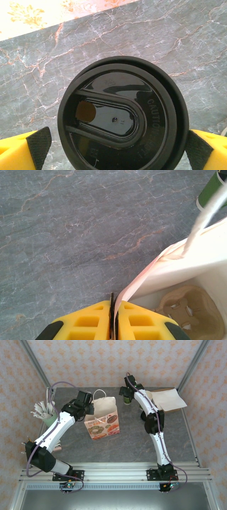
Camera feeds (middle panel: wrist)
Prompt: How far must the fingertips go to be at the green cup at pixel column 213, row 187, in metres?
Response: 0.363 m

